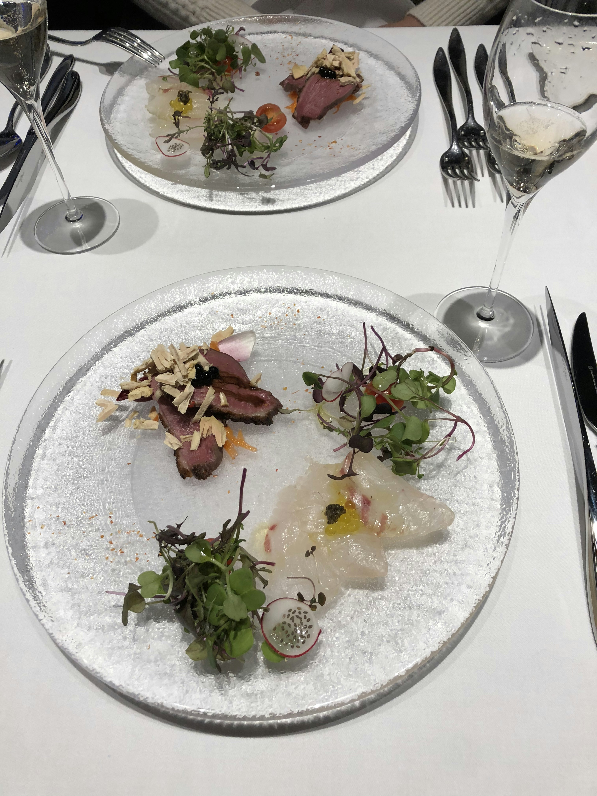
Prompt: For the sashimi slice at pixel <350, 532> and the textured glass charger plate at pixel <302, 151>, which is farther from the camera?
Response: The textured glass charger plate is farther.

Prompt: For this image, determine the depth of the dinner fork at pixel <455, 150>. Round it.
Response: Its depth is about 67 cm.

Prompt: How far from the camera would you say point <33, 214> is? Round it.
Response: I'd estimate 65 cm.

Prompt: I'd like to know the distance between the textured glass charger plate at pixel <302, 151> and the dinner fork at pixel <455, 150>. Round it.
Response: Just about 14 cm.

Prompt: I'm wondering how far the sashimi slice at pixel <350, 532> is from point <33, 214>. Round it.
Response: Roughly 41 cm.

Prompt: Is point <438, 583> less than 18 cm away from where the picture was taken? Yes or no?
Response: no

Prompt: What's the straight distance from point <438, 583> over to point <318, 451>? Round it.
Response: The distance is about 11 cm.

